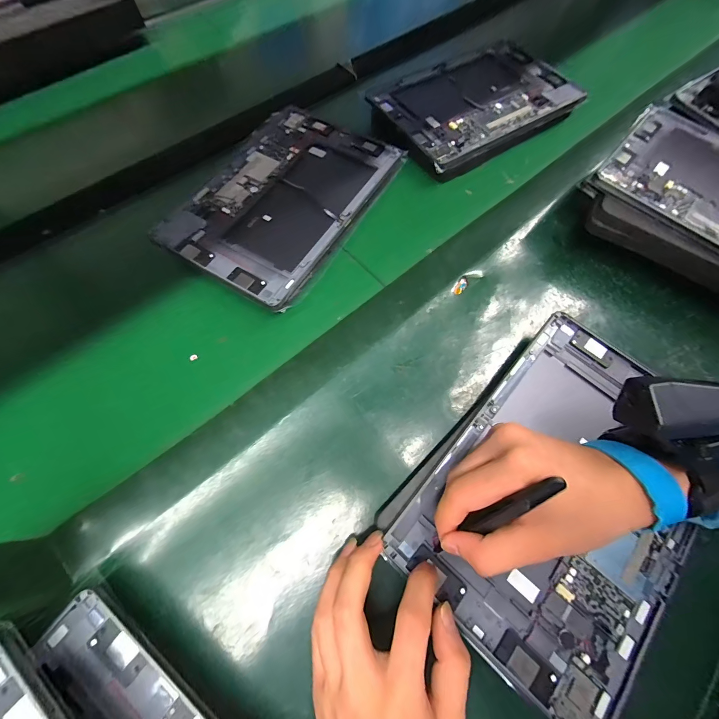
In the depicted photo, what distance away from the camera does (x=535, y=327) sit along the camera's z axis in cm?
31.7

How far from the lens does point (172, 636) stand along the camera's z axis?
0.226m

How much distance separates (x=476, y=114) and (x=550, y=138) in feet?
0.398

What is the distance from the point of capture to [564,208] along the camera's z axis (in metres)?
0.369

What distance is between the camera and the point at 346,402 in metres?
0.286

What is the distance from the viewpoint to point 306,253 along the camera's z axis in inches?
12.67

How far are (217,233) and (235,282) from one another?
7.1cm

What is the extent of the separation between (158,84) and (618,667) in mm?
1351

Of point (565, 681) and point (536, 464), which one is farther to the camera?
point (565, 681)

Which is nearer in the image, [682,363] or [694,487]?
[694,487]

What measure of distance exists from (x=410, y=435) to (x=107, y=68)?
2.436ft

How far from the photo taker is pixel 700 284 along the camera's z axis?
0.314 m

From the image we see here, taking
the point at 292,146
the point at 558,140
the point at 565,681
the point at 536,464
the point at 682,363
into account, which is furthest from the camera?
the point at 558,140

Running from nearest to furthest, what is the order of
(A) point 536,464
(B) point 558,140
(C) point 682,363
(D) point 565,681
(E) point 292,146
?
1. (A) point 536,464
2. (D) point 565,681
3. (C) point 682,363
4. (E) point 292,146
5. (B) point 558,140

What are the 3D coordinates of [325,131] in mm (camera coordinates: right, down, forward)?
(-42, -284, 397)

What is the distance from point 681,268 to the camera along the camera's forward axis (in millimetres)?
313

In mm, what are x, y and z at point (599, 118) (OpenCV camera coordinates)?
(344, -346, 457)

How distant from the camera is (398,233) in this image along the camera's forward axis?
39.3 centimetres

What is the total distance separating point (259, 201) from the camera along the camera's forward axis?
0.353 meters

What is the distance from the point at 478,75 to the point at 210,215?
1.388 ft

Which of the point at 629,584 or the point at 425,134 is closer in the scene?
the point at 629,584

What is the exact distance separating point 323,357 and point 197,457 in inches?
5.37

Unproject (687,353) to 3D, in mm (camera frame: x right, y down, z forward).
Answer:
(325, -6, 316)
